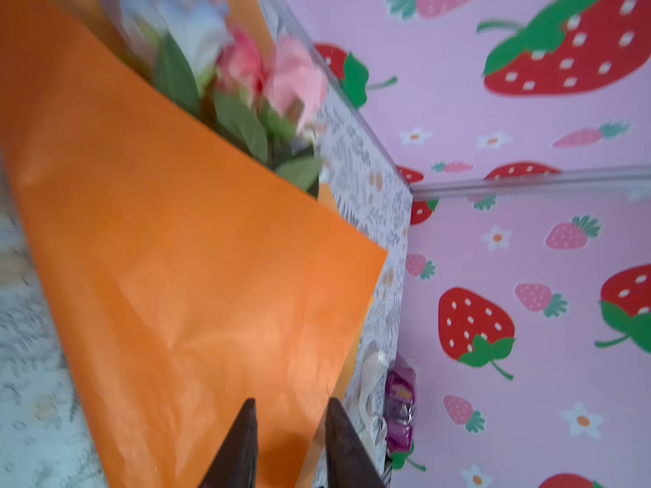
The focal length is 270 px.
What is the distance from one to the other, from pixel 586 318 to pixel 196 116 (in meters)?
0.813

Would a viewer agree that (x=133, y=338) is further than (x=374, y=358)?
No

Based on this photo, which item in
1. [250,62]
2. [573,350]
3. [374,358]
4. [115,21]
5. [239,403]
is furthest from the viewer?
[573,350]

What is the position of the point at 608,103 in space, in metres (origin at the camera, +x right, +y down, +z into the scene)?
(0.415, -0.195, 0.467)

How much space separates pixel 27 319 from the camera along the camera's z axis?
0.132m

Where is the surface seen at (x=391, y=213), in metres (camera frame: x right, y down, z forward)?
(0.145, -0.063, 0.646)

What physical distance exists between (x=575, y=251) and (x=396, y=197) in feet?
1.298

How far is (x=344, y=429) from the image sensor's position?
2.95 inches

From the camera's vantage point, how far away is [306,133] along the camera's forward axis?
8.86 inches

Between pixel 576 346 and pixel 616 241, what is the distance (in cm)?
21.9

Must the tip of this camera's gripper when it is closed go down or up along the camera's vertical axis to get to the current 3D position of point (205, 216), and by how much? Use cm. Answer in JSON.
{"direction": "up", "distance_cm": 7.2}

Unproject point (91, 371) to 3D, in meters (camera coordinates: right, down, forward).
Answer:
(-0.142, 0.072, 0.146)

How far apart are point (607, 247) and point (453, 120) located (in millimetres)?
433

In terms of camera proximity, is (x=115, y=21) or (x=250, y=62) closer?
(x=115, y=21)

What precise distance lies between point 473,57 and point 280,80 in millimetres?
317

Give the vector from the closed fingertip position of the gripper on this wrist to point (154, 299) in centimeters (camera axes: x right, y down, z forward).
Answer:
(-9.8, -2.1, 7.1)

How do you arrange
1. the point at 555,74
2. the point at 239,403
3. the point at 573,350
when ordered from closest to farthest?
the point at 239,403 < the point at 555,74 < the point at 573,350

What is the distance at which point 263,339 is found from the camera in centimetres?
22.1

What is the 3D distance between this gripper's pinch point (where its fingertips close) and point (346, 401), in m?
0.464

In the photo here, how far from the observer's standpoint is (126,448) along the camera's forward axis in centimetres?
16.4

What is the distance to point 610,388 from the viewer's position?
60.2cm

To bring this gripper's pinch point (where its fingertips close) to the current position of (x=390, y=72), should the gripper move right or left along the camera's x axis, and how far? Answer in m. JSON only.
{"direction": "right", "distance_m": 0.104}

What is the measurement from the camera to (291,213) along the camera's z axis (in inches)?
8.61

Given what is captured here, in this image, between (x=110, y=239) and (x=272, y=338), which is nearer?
(x=110, y=239)

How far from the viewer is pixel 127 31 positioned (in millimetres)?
152

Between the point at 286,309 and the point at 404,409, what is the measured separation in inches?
22.53

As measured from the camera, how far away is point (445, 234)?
792 mm
